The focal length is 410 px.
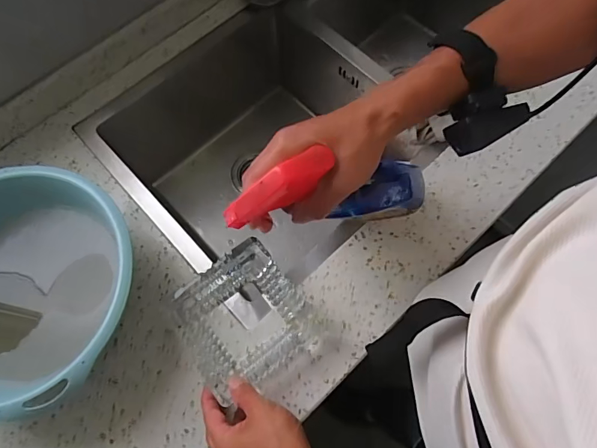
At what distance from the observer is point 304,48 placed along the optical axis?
0.793 metres

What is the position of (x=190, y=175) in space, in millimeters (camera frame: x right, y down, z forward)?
(-223, -100, 844)

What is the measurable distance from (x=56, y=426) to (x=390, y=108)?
0.521 metres

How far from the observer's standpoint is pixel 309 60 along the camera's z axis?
0.814 meters

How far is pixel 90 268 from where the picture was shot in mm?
522

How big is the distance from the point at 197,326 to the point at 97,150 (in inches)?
12.47

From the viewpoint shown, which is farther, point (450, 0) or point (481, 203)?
point (450, 0)

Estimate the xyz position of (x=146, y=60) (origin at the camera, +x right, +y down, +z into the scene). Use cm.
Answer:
(-25.8, -27.7, 69.5)

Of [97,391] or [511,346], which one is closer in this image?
[511,346]

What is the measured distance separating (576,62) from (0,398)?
636mm

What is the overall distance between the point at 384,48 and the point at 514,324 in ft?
2.564

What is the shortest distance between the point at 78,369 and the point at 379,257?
376mm

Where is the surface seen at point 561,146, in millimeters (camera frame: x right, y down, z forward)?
(402, -118, 624)

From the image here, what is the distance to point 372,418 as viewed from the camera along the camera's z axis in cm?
119.8

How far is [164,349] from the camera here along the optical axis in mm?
518

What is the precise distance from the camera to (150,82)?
685 mm

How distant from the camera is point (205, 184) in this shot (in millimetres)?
847

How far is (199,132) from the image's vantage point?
950mm

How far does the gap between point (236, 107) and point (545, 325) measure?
804 millimetres

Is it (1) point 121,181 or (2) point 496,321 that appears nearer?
(2) point 496,321

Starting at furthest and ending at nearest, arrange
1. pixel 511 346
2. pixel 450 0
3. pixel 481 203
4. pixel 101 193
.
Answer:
pixel 450 0, pixel 481 203, pixel 101 193, pixel 511 346

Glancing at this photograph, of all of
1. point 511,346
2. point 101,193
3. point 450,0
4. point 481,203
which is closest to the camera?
point 511,346

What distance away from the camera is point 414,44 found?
91.0 cm
